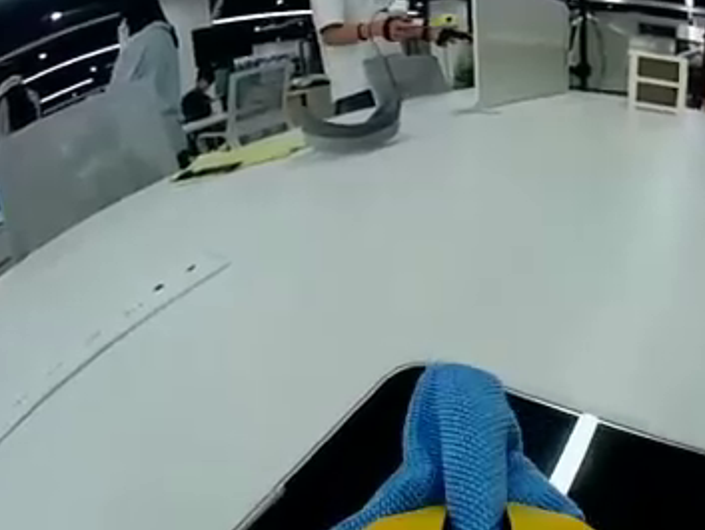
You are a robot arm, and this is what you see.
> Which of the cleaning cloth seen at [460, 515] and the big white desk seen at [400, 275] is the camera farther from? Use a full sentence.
Of the two, the cleaning cloth seen at [460, 515] and the big white desk seen at [400, 275], the farther is the big white desk.
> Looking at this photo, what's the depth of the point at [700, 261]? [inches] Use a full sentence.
Measured from the camera, the point at [700, 261] is 9.0 in away.
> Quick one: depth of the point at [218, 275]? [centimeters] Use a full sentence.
The estimated depth of the point at [218, 275] from the camera is 33.5 cm.
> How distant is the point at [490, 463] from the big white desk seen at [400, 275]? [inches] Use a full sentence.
The estimated distance from the point at [490, 463] to the big white desk seen at [400, 275] is 7.1 in.
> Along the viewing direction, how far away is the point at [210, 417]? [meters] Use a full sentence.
The distance from the camera to the point at [210, 417] is 0.191 m.
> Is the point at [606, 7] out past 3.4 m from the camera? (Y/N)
Y.
